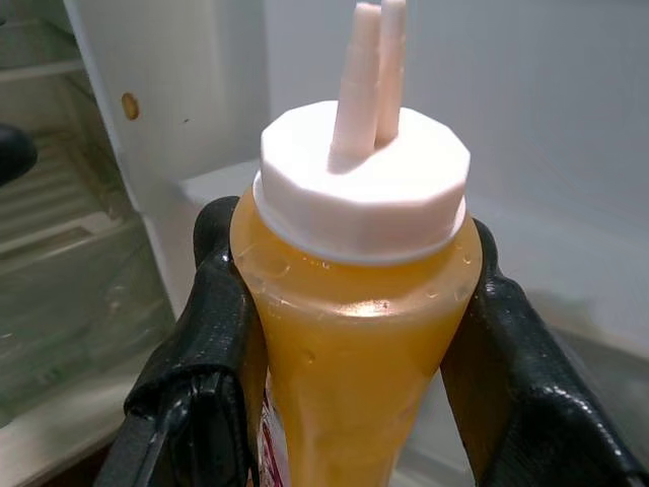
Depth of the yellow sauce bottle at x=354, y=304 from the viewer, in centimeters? 6.0cm
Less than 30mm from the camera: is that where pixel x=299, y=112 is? no
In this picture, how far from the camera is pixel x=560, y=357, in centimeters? 5.9cm
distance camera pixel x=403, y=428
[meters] 0.090m
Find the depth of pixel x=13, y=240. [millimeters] 425mm
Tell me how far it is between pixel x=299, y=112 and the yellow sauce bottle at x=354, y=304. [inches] 1.4in
